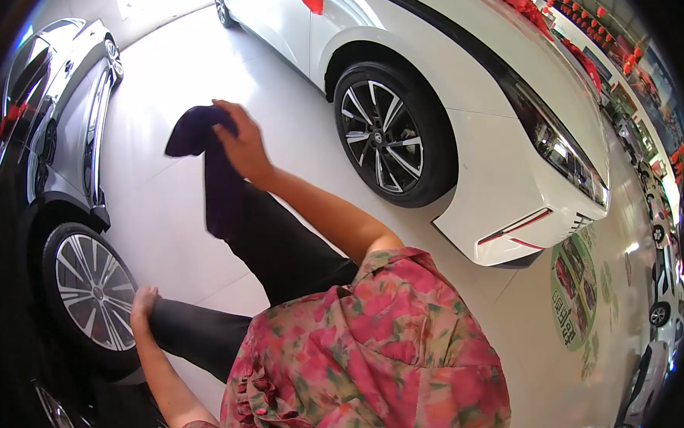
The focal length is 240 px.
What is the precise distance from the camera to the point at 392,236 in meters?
0.391

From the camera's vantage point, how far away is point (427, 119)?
0.612 meters

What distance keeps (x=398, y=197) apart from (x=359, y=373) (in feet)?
2.785

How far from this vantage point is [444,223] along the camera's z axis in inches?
31.03

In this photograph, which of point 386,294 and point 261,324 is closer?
point 386,294

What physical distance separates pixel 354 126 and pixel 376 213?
0.473m

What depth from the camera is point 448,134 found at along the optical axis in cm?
56.0

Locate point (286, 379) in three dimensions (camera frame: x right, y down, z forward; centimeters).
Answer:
(-6.1, 18.3, 21.0)

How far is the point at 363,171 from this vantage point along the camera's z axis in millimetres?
1108

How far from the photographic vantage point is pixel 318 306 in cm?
30.5

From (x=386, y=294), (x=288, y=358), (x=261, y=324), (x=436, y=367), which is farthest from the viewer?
(x=261, y=324)

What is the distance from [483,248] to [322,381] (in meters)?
0.755

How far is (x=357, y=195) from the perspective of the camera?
4.283ft

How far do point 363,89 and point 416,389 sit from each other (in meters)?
0.874

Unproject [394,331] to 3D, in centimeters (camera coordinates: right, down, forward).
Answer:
(5.1, 11.1, 20.0)

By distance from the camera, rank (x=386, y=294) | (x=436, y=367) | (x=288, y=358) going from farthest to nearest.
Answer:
(x=386, y=294) → (x=288, y=358) → (x=436, y=367)

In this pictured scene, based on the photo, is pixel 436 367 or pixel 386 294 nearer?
pixel 436 367

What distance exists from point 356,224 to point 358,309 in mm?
145

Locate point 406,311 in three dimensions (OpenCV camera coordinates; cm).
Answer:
(6.3, 9.4, 21.0)

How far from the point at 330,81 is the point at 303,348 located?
3.284 feet

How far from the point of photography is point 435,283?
10.14 inches

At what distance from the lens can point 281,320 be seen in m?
0.293
